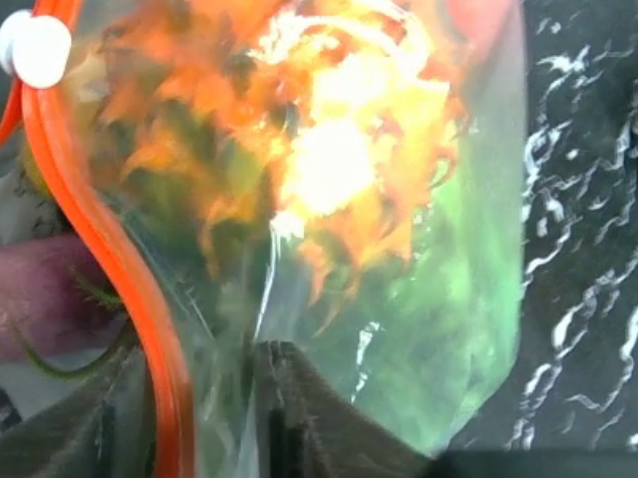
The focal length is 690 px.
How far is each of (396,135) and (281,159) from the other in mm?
37

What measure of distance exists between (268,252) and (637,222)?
427 millimetres

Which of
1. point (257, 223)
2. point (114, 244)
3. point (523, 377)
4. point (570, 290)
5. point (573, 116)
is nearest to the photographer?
point (114, 244)

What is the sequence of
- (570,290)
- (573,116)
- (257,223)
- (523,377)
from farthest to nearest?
(573,116), (570,290), (523,377), (257,223)

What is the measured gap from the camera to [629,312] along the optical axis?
0.48 m

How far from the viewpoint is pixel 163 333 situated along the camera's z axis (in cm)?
13.1

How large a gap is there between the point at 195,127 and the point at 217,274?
3.5 cm

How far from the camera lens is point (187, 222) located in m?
0.16

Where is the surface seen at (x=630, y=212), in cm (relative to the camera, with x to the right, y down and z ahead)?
(21.7, -1.7, 51.0)

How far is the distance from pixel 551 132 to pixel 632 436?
0.20 metres

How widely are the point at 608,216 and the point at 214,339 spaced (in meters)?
0.41

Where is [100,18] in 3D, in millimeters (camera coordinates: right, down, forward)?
(-54, -55, 168)

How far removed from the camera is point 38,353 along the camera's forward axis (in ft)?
0.64

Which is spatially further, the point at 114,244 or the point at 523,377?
the point at 523,377

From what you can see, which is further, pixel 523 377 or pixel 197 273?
pixel 523 377

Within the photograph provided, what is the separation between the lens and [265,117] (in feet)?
0.53

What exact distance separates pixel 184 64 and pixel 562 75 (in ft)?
1.27

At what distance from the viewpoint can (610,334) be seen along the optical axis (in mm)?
466

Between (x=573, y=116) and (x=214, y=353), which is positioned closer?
(x=214, y=353)

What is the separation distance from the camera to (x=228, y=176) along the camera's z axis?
158 millimetres

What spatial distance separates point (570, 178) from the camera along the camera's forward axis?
1.548 feet

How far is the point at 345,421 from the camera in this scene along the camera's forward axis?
0.10 m

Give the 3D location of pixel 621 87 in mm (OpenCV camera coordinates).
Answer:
(220, -110, 537)
